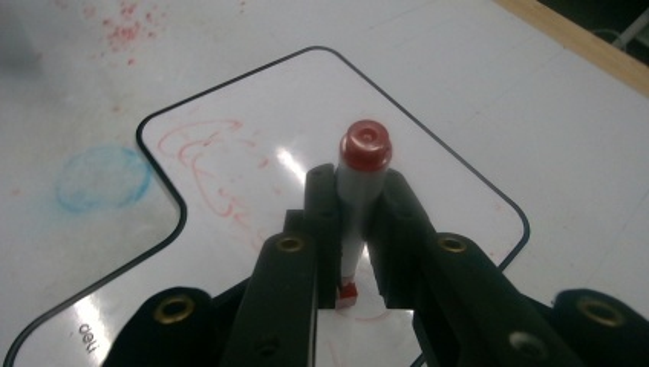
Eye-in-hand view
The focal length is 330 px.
Question: For this image, determine the depth of pixel [225, 129]. Answer in cm.
Answer: approximately 20.9cm

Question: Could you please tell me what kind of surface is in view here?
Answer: A whiteboard on a white tabletop

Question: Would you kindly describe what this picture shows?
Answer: A black gripper holds a white marker with red ends upright over a dark-edged whiteboard that has faint red scribbles on it, with a blue ring drawn on the white surface beside it.

Question: What distance separates pixel [479, 167] from the camera? Answer in cm.
Answer: approximately 22.5cm

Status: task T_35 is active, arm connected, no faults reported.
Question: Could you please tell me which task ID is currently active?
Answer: The active task ID is T_35.

Question: please estimate depth for the red marker at [357, 201]
Answer in cm.
Answer: approximately 8.9cm

